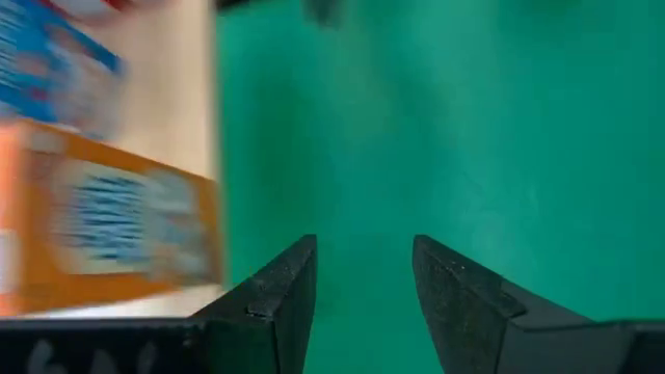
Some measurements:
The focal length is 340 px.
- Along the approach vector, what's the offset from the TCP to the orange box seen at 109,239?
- 0.039 metres
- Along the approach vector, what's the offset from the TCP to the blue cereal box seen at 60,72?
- 0.142 metres
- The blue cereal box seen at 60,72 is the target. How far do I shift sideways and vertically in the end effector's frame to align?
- Left by 0.197 metres, then up by 0.054 metres
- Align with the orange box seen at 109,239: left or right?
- Left
